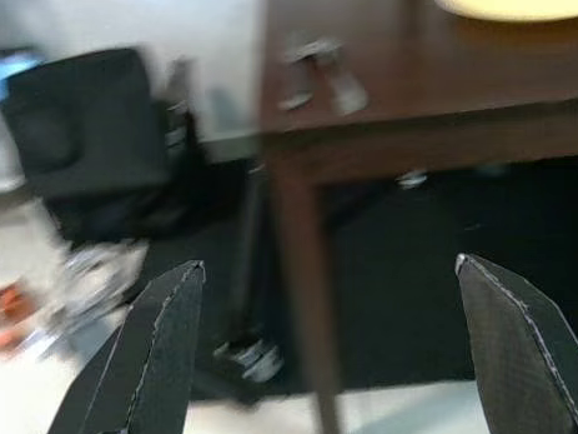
Depth comparison of pixel <100, 262> and pixel <566, 397>: the farther is pixel <100, 262>.
The segment joining pixel <100, 262> and pixel <566, 397> has a length of 1286 millimeters.
Taking depth into account, pixel <83, 377> and pixel <393, 108> are 407 millimeters apart.
Pixel <83, 377> lies at roughly 81 millimeters from the camera.
The estimated depth of pixel <296, 161> from the camera is 459 millimeters.
From where the picture was taken, pixel <55, 362> is about 1052 millimeters away.
The camera is separated from pixel <393, 108> by 449 millimeters.
